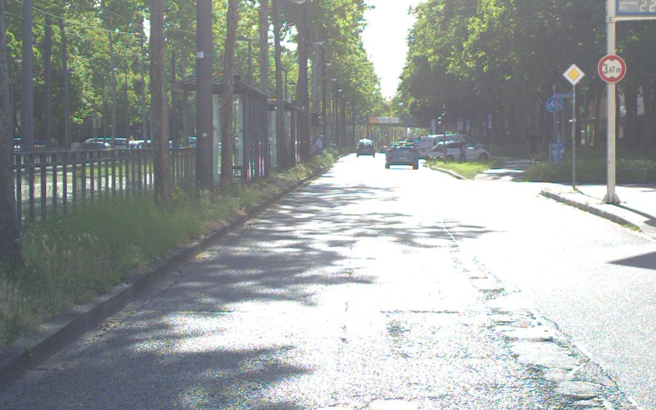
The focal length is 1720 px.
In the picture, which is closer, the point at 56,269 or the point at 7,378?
the point at 7,378

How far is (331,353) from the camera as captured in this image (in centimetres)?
1219

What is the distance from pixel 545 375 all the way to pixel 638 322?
3.63 meters

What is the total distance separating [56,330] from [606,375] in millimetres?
3881

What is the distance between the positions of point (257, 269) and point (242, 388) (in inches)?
352

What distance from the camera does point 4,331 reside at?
36.1 feet

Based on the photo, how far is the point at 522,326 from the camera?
552 inches

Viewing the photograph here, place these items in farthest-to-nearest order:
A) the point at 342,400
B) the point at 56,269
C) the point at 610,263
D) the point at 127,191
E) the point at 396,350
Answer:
1. the point at 127,191
2. the point at 610,263
3. the point at 56,269
4. the point at 396,350
5. the point at 342,400

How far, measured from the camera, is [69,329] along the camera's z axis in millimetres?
12289

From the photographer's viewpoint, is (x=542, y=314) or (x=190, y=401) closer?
(x=190, y=401)

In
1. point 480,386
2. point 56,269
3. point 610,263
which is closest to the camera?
point 480,386

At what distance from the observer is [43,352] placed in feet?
36.9

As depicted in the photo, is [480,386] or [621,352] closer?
[480,386]

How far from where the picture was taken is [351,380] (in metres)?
10.7

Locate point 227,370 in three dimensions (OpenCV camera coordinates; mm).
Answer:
(-658, 1074, 11295)

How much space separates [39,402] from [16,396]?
31cm

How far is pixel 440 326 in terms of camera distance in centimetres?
1390

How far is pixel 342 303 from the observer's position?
1576 centimetres

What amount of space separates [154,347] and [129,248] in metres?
6.20

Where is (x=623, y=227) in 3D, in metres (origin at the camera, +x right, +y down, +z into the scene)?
(5.11, 0.39, 29.66)

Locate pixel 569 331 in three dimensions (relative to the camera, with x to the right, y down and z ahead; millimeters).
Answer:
(1923, 1005, 13655)

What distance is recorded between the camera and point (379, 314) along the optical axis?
14.7m

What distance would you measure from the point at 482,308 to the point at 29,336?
5.02 meters
